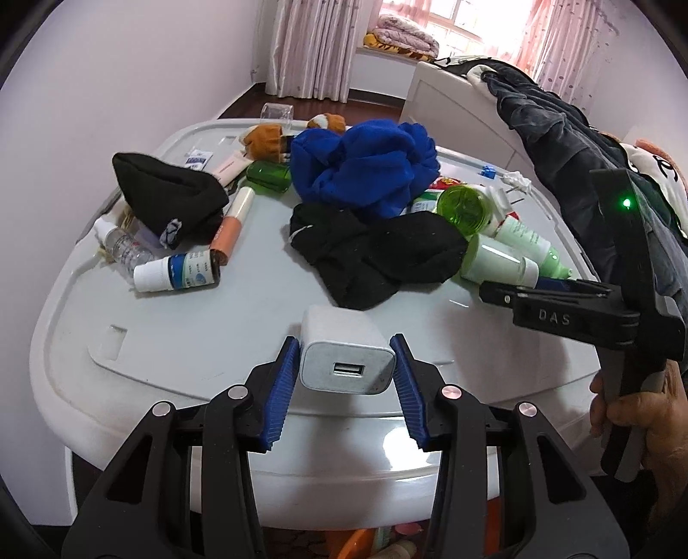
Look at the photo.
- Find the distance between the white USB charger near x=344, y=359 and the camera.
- Roughly 10.0 cm from the viewpoint.
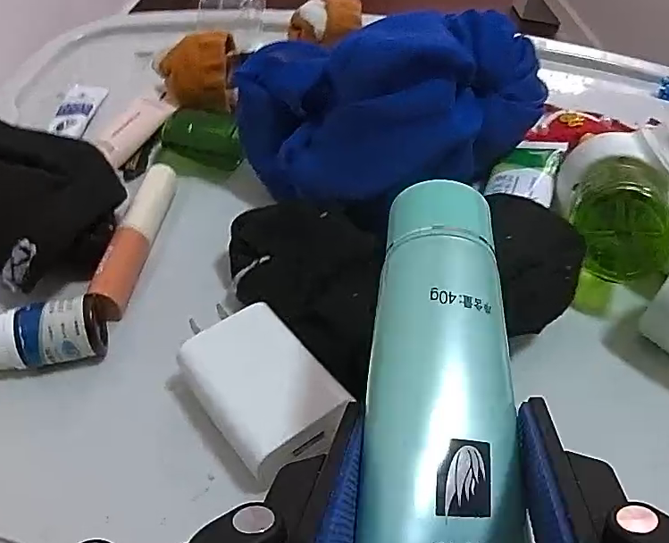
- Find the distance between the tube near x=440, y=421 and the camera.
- Roughly 10.7 cm from the viewpoint.
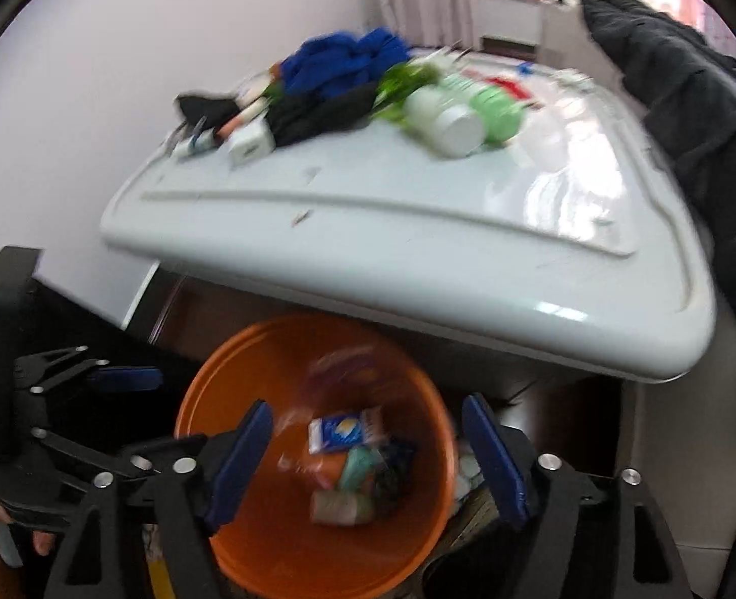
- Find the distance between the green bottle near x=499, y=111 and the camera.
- Roughly 19.0 cm from the viewpoint.
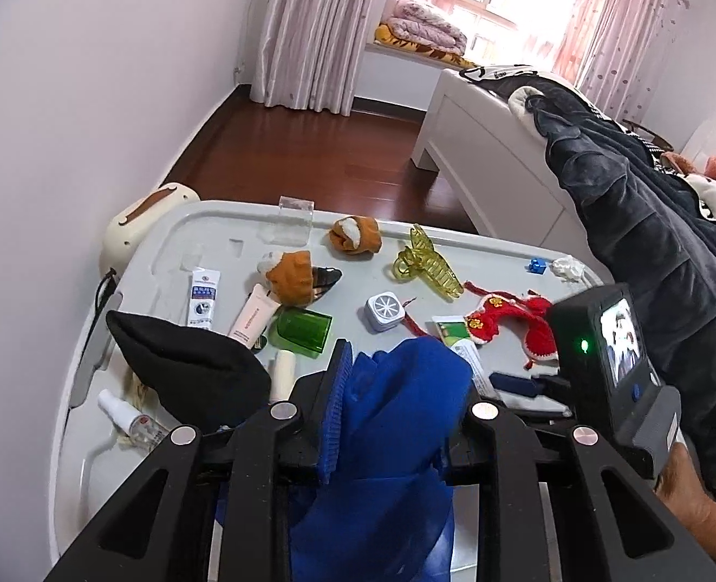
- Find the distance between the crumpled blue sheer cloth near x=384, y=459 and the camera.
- Roughly 7.9 cm from the viewpoint.
